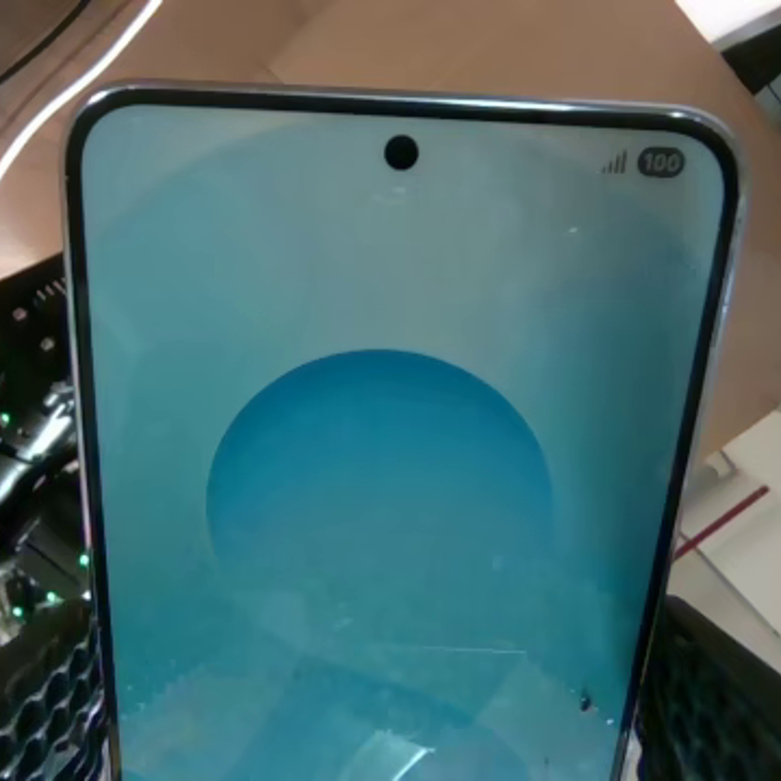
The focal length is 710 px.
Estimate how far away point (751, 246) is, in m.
0.903
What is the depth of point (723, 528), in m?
3.354
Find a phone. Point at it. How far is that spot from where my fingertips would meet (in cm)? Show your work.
Where the fingertips would meet: pixel (351, 641), depth ≈ 9.5 cm
Phone: pixel (400, 278), depth ≈ 8.0 cm
Forward = object depth − fingertip depth = 8.0 − 9.5 = -1.5 cm
Right of the fingertips ≈ 0.6 cm
Down from the fingertips ≈ -4.6 cm
Total distance = √(forward² + right² + down²) = √((-1.5)² + 0.6² + (-4.6)²) = 4.9 cm
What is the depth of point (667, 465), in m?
0.085
